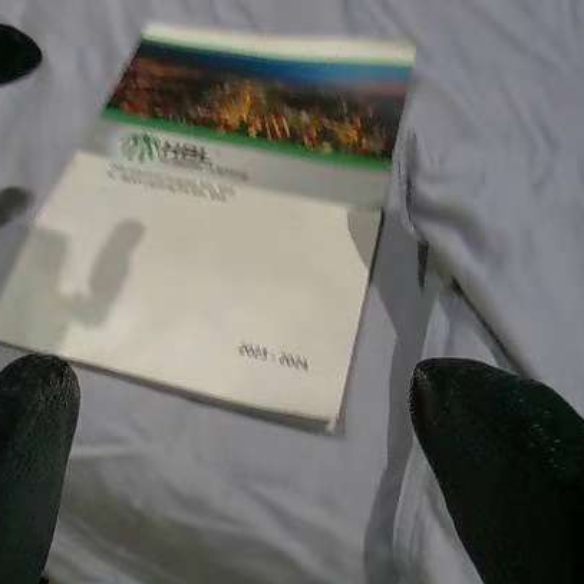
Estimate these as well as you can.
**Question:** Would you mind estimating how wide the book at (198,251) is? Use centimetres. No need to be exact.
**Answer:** 19

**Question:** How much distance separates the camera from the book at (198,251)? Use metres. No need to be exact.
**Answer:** 0.33

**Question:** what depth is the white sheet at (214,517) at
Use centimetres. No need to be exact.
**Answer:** 28

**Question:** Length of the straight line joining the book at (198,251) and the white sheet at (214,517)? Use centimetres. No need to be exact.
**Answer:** 14

